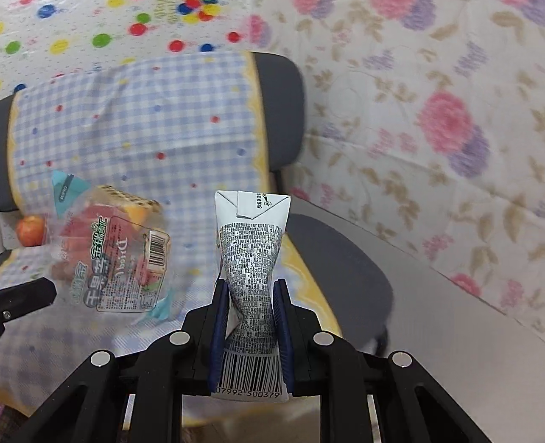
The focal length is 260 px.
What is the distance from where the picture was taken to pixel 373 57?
430 millimetres

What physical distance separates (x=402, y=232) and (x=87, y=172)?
64.5cm

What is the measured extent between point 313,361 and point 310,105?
64.5 cm

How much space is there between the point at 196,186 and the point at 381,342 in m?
0.432

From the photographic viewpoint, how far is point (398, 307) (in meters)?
0.538

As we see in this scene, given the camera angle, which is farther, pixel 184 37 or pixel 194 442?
pixel 184 37

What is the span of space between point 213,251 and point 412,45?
1.702ft

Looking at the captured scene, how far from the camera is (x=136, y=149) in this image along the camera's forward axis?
443 mm

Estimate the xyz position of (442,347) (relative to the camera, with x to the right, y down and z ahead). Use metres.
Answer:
(0.383, 0.274, 0.440)

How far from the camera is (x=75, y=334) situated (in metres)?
0.210

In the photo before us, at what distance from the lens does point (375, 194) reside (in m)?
0.535

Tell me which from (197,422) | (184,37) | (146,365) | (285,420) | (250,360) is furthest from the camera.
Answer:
(184,37)

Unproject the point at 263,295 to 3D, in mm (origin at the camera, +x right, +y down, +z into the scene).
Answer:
(-3, 31, 108)

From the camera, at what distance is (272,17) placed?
23.88 inches

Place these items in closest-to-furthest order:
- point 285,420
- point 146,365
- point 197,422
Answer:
point 146,365 → point 197,422 → point 285,420

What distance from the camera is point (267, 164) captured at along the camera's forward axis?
0.531 m

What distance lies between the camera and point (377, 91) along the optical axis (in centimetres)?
45.5

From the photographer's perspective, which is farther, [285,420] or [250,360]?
[285,420]

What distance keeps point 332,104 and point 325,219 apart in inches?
11.64

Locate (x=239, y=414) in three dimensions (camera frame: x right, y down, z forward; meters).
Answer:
(-0.030, 0.200, 0.215)

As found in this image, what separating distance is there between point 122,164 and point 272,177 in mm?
313

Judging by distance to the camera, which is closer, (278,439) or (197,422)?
(197,422)

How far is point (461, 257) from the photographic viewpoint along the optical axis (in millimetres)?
391
